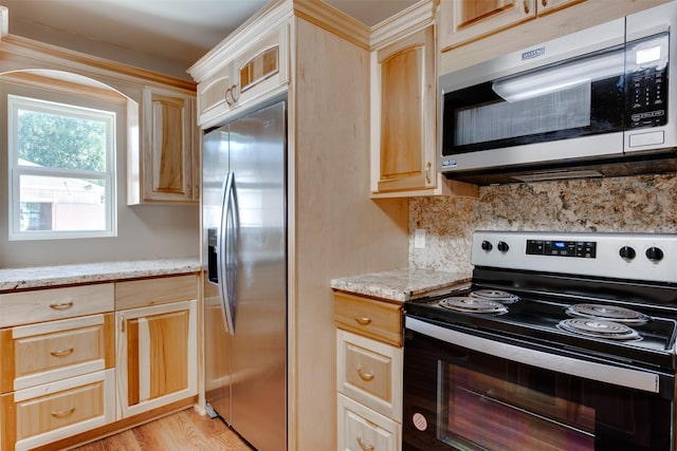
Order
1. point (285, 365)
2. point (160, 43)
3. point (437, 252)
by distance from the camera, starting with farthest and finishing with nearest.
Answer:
point (160, 43) → point (437, 252) → point (285, 365)

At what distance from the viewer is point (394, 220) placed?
209 cm

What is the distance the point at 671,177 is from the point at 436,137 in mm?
860

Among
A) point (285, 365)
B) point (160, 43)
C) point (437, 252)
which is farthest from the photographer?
point (160, 43)

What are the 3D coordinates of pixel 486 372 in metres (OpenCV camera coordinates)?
(0.47, 0.47, 1.19)

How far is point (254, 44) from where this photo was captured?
184cm

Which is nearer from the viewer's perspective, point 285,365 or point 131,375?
point 285,365

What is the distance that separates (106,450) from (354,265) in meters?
1.69

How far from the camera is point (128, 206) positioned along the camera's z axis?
276 centimetres

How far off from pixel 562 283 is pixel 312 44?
1478 mm

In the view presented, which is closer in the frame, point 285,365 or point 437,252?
point 285,365

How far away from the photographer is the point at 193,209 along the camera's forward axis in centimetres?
308

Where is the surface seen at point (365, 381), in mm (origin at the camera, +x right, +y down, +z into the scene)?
(119, 690, 1634)

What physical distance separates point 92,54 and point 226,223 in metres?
1.75

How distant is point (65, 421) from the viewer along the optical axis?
1.95m

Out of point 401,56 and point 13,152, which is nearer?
point 401,56

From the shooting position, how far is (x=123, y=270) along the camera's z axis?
7.03ft

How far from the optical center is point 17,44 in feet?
6.80

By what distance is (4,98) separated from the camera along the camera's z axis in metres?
2.34

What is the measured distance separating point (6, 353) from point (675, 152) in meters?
2.83

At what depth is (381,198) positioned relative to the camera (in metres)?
1.94

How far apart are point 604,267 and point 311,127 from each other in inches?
51.6

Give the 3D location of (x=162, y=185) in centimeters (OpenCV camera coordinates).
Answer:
(-123, -28, 260)
